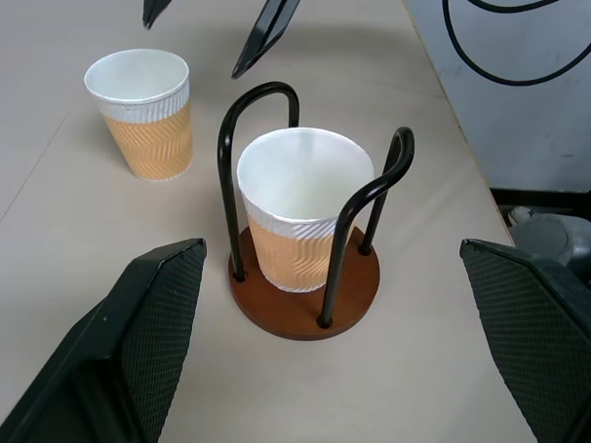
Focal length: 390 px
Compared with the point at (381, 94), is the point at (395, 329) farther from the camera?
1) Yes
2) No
2) No
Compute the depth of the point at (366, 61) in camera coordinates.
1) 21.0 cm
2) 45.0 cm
2) 45.0 cm
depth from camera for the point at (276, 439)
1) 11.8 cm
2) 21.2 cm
2) 21.2 cm
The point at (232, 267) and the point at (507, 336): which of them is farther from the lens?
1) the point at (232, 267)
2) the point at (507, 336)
1) the point at (232, 267)
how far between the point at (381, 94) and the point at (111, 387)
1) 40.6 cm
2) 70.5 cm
1) 40.6 cm
